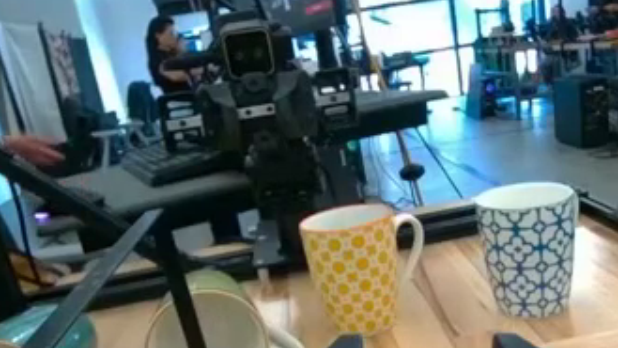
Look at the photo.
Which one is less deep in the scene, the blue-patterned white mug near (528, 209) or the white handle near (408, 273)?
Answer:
blue-patterned white mug
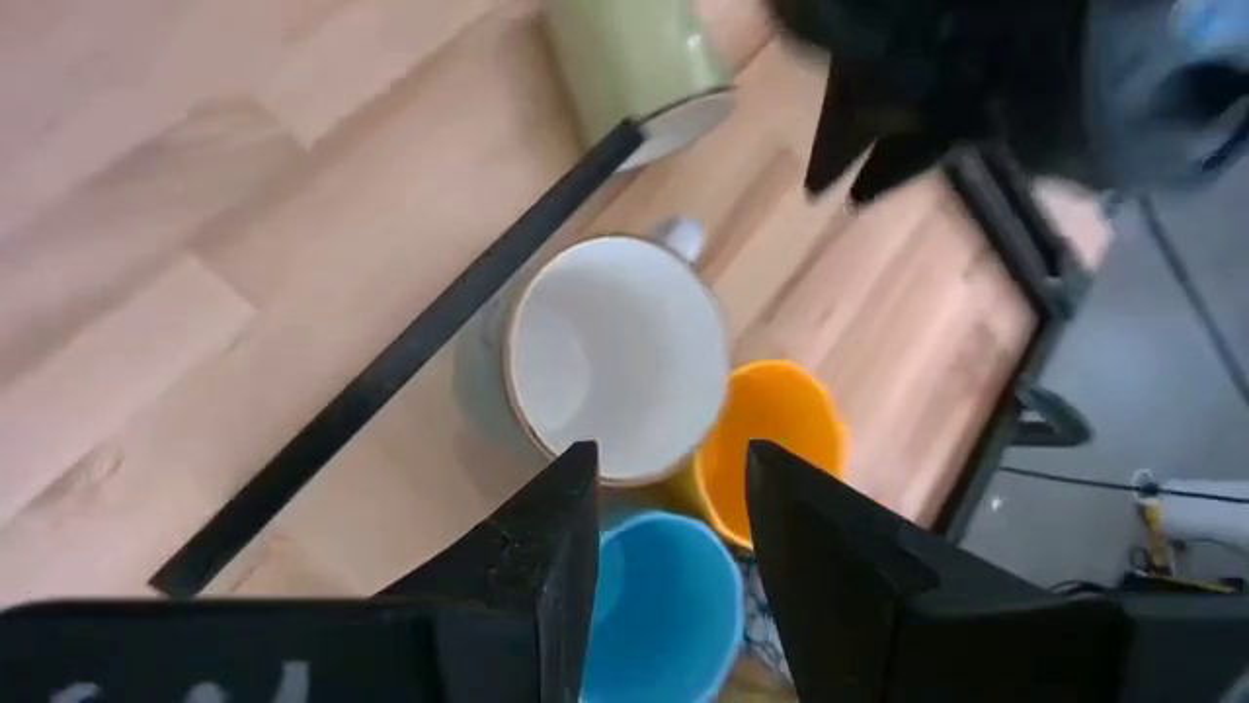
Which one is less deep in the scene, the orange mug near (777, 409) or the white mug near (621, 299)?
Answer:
white mug
